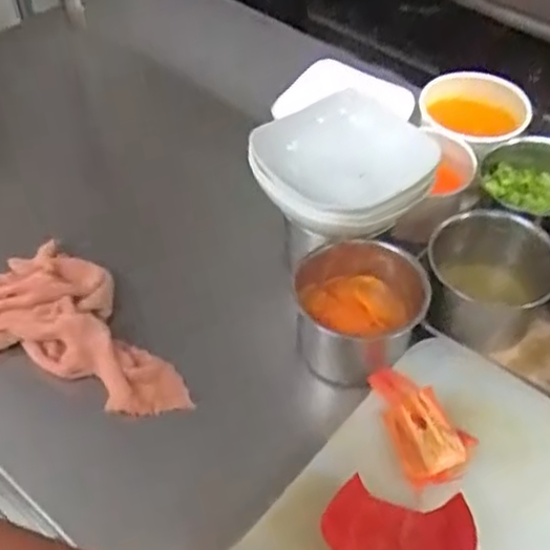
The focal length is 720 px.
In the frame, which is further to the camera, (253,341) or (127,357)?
(253,341)

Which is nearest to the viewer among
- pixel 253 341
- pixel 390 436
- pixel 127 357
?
pixel 390 436

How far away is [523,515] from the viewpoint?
56.1 centimetres

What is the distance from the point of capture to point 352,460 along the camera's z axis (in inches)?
23.05

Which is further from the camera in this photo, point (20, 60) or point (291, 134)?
point (20, 60)

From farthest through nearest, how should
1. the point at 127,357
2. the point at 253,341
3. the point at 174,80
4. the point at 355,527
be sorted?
1. the point at 174,80
2. the point at 253,341
3. the point at 127,357
4. the point at 355,527

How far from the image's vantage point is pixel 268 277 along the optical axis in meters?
0.766

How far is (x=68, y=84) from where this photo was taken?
110.3 cm

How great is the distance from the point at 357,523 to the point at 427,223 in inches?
13.29

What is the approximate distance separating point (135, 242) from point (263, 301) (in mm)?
702

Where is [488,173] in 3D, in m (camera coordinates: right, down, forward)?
(0.225, -0.106, 0.760)

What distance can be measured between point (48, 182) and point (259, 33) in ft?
1.449

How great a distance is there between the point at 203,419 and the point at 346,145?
11.63 inches

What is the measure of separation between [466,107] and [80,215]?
742 millimetres

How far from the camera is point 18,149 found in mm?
1176

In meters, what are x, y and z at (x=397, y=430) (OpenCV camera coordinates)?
(0.102, 0.130, 0.589)

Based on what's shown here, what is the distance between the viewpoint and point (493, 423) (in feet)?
1.957

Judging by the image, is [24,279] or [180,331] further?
[180,331]

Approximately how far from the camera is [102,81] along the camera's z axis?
1113mm

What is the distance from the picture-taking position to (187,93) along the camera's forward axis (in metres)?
1.149

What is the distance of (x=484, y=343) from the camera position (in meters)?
0.691

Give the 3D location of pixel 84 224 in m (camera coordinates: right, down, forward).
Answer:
(-0.351, -0.093, 1.336)

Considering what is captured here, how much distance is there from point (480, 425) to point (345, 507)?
14.3 centimetres
